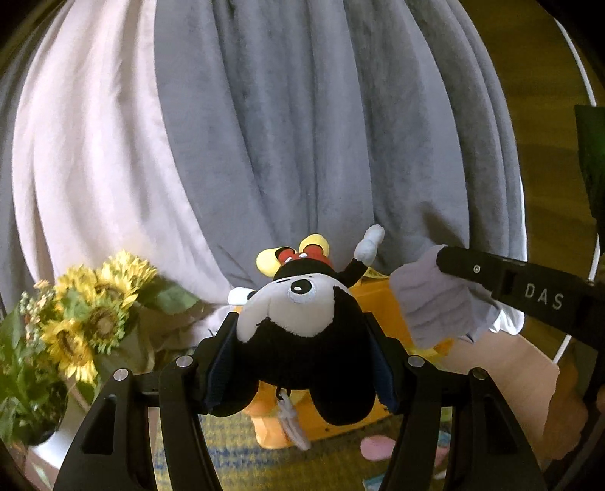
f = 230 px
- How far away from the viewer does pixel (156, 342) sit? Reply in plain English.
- It's about 457 mm away.
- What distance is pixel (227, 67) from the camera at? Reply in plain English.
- Roughly 268 mm.
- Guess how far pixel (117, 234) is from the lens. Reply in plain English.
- Around 336 mm.
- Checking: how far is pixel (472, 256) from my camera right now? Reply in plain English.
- 114 mm or so.
